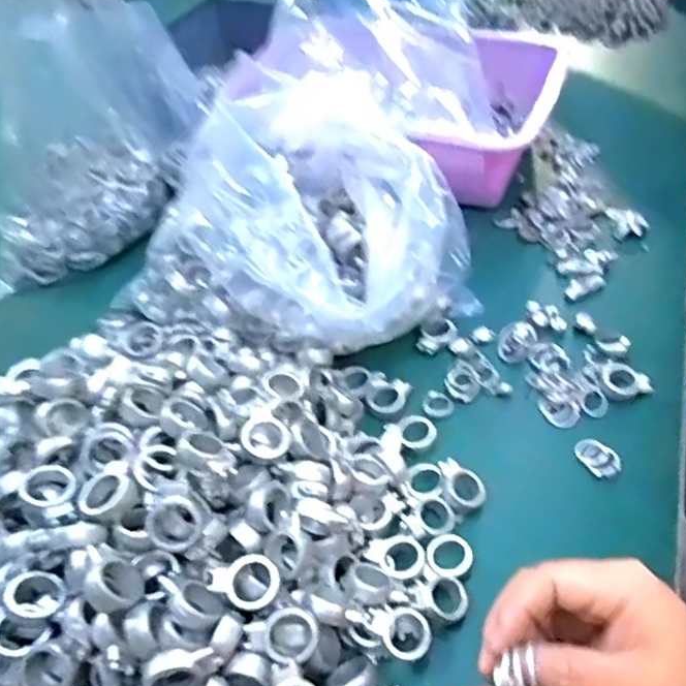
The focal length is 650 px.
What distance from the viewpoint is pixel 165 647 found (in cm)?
29.8

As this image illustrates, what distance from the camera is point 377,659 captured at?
0.33 m

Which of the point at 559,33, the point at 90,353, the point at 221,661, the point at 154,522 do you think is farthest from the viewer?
the point at 559,33

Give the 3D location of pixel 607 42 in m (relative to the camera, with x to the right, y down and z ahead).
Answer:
(0.348, -0.389, 0.865)

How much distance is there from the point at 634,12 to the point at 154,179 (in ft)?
2.16

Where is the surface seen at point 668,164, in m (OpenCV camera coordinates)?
(0.324, -0.176, 0.637)

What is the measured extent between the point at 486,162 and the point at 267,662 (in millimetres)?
434

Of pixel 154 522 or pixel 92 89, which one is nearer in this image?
pixel 154 522

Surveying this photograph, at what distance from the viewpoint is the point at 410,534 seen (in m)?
0.37

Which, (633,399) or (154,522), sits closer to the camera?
(154,522)

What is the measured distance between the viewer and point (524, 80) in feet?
2.24

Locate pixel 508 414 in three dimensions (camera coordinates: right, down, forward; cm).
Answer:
(11.6, 5.0, 44.4)

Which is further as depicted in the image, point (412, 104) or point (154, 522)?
point (412, 104)

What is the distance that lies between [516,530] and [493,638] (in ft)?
0.40

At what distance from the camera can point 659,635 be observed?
10.04 inches

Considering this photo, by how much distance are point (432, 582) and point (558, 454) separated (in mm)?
130

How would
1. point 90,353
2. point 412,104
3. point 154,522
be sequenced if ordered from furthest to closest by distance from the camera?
point 412,104 → point 90,353 → point 154,522

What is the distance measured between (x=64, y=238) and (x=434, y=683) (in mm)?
474

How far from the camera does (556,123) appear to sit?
0.69 m

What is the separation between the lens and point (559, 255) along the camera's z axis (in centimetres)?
55.1

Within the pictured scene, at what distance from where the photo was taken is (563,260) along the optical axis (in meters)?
0.55

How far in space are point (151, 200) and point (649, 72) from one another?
630 mm

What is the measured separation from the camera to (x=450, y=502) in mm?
383
